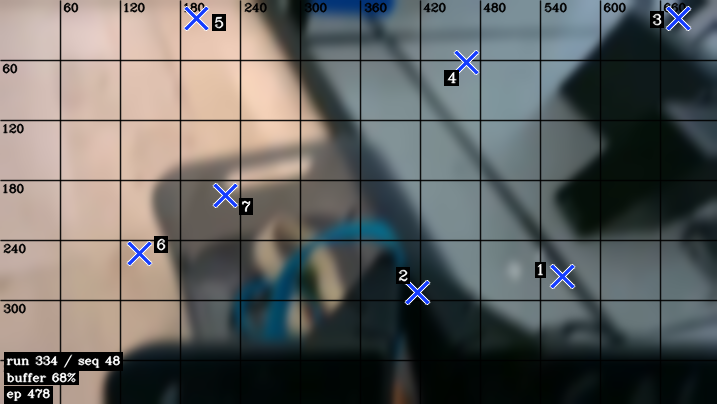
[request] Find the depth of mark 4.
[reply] About 2.15 m
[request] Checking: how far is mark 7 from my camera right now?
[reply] About 0.23 m
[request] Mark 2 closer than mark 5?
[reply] Yes
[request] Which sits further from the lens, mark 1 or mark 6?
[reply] Mark 1
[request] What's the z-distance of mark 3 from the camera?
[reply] About 2.13 m
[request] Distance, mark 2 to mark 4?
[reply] About 2.33 m
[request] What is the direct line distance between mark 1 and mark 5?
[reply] About 1.53 m
